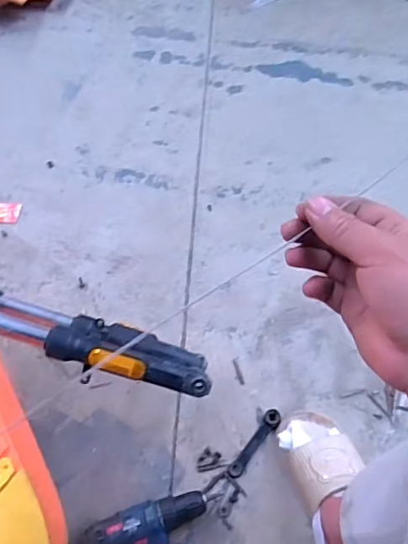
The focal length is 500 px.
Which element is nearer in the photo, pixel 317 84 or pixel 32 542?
pixel 32 542

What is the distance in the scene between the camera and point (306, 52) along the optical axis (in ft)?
4.648

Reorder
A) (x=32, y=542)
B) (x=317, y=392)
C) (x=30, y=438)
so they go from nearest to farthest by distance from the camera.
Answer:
(x=32, y=542), (x=30, y=438), (x=317, y=392)

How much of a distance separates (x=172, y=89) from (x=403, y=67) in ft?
2.132

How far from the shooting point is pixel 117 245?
1.078 m

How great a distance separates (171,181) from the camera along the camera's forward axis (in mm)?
1171

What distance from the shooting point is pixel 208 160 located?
1200mm

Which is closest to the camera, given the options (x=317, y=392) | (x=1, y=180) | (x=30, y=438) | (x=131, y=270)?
(x=30, y=438)

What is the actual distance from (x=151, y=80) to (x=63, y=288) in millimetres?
658

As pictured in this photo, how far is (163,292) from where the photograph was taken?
3.325 feet

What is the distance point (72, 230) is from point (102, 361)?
1.718ft

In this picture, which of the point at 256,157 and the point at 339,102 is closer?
the point at 256,157

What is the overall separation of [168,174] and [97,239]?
0.233 m

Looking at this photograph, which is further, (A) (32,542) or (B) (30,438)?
(B) (30,438)

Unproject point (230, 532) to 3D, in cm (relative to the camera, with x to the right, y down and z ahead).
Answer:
(4.2, 41.0, 79.0)

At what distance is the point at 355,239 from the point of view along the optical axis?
0.295 meters

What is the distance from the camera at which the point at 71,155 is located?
121.0 centimetres

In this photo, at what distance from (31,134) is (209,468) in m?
0.883

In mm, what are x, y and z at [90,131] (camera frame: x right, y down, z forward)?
(-278, -345, 1255)

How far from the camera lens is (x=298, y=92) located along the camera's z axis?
4.323 feet

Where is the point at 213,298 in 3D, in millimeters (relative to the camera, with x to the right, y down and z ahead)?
(20, 52, 1004)

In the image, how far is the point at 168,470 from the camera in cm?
83.7

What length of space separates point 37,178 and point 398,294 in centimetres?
104.8
